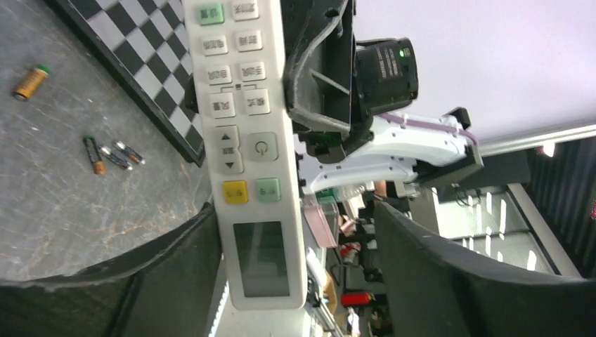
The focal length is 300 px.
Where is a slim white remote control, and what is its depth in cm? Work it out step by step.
Location: (235, 28)
Opposite edges: (206, 158), (293, 148)
Size in pixels = sqrt((293 - 206)**2 + (158 - 148)**2) = 88 px
True size ~ 3.6 cm
Depth = focal length * true size / size in pixels = 300 * 3.6 / 88 = 12.3 cm
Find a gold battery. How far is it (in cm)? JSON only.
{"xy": [27, 86], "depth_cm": 28.0}
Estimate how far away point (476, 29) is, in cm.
64.1
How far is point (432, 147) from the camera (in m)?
0.41
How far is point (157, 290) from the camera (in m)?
0.08
